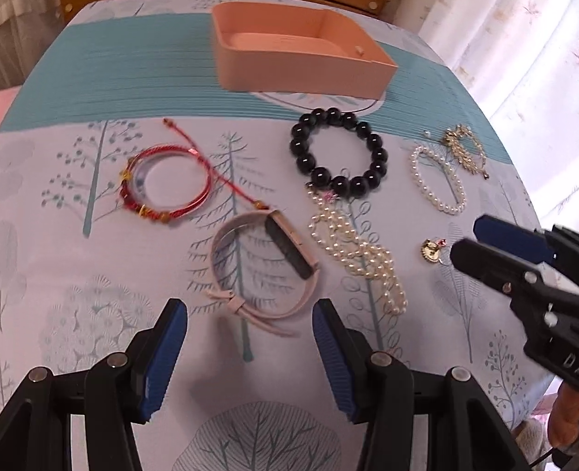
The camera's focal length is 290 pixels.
Depth of the point at (279, 235) from the viewer?
(A) 0.280 metres
(B) 0.100 metres
(C) 0.167 metres
(D) 0.469 metres

C

farther from camera: the point at (320, 15) or the point at (208, 276)?
(A) the point at (320, 15)
(B) the point at (208, 276)

A

Based on this photo, what's the distance between the point at (279, 235) and the point at (320, 15)?
(A) 0.210 metres
(B) 0.301 metres

B

depth from camera for the point at (176, 326)
(A) 0.053 metres
(B) 0.100 metres

B

Determine whether the point at (86, 208) is located at a distance greater than 0.3 metres from the camera.
(A) Yes
(B) No

B

From this vantage point, how far off is the point at (321, 138)?
(A) 0.230 metres
(B) 0.129 metres
(C) 0.072 metres
(D) 0.413 metres

A

